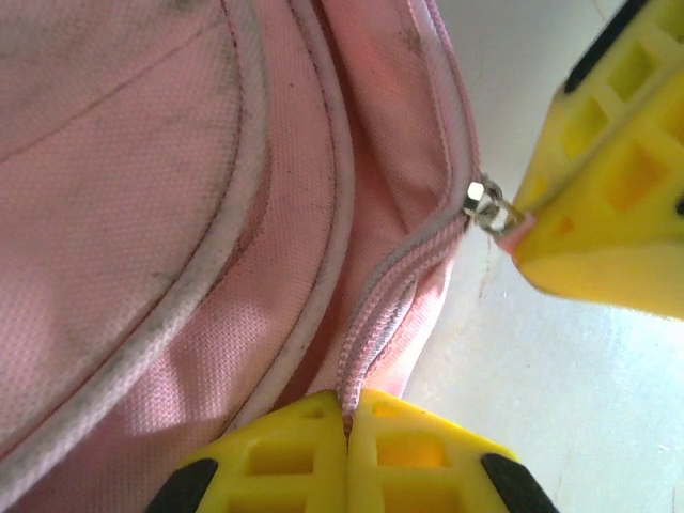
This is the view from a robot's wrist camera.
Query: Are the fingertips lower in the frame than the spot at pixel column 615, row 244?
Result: yes
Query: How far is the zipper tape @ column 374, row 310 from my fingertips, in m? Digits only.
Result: 0.026
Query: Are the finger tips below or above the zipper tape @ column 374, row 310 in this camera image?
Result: below
